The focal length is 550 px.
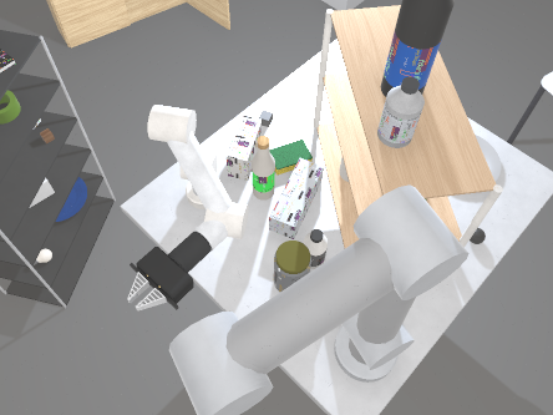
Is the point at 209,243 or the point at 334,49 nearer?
the point at 209,243

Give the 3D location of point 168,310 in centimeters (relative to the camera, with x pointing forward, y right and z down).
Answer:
(232.9, -44.8, 42.8)

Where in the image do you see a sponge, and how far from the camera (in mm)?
[289, 156], 1532 mm

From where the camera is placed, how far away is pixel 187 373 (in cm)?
77.9

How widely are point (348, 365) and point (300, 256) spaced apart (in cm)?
26.2

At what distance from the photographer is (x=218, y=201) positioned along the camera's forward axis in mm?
1117

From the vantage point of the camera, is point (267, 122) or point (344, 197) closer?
point (344, 197)

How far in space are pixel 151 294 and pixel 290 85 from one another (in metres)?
0.90

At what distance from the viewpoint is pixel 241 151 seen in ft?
4.79

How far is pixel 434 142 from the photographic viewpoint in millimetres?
1065

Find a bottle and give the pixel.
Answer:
(420,26)

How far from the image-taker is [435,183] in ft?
3.34

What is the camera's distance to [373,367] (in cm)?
113.9

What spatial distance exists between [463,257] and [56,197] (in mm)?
1753

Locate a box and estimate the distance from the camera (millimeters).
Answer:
(243, 147), 1465 millimeters

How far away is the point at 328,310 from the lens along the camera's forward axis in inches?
29.70

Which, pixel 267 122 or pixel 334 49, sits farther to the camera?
pixel 334 49

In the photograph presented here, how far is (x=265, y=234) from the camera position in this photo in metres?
1.45

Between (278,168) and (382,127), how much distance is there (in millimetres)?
518

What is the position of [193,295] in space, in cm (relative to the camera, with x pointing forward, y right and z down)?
(236.3, -35.0, 37.2)
